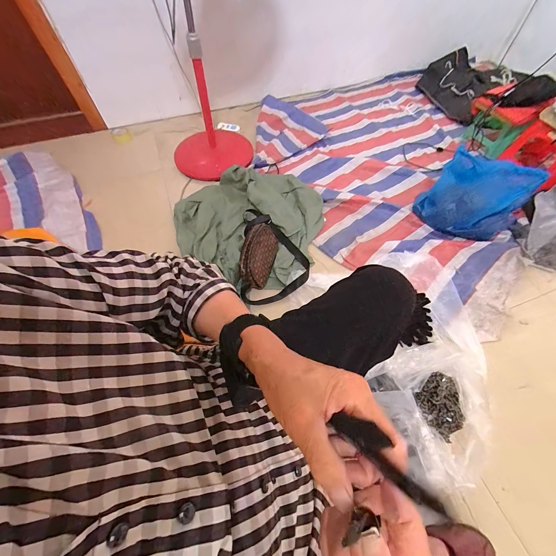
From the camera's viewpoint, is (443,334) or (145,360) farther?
(443,334)

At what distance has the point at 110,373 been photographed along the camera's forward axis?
0.201m

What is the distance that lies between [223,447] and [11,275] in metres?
0.224

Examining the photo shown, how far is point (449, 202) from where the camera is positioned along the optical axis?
3.371 feet

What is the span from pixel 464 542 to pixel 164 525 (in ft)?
2.481

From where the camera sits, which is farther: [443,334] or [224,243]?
[224,243]

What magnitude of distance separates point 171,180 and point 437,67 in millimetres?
2027

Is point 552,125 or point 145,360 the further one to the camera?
point 552,125

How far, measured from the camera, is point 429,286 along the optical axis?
3.065 feet

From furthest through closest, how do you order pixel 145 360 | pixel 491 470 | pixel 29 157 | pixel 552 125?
pixel 29 157
pixel 552 125
pixel 491 470
pixel 145 360

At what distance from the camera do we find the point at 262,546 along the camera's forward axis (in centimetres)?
22.4

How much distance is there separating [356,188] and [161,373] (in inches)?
49.53

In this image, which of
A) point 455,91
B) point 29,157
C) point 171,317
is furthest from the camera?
point 455,91

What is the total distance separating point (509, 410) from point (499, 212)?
0.676 metres

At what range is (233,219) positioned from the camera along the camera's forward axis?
115.1 centimetres

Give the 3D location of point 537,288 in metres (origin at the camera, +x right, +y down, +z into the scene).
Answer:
(0.967, 0.038, 0.965)

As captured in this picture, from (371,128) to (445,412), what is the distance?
152.2cm

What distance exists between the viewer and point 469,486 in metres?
0.658

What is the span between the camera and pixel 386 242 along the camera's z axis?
104.4 cm

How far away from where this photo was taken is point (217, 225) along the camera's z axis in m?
1.155

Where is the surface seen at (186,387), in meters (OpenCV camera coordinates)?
(-0.082, 0.098, 0.232)

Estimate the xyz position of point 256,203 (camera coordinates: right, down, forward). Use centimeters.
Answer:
(-9.7, -32.7, 114.1)

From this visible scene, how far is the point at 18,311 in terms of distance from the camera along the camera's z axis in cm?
16.9
